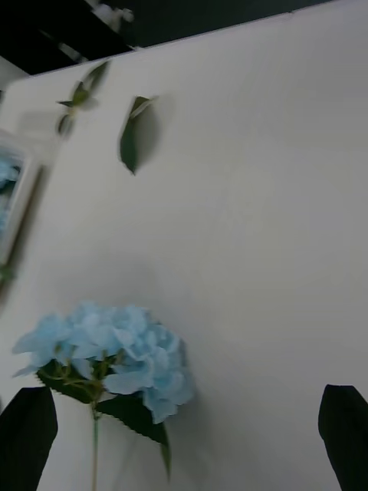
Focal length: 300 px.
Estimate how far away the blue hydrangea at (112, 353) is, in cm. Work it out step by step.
Physical size ≈ 16.8 cm
Endpoints: (37, 326), (191, 381)
Apparent size = √((191 − 37)² + (381 − 326)²) = 164 px
Depth = focal length × physical size ÷ apparent size = 300 × 16.8 ÷ 164 = 30.7 cm
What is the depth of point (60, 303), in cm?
46.5
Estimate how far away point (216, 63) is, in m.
0.360
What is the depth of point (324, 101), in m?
0.267
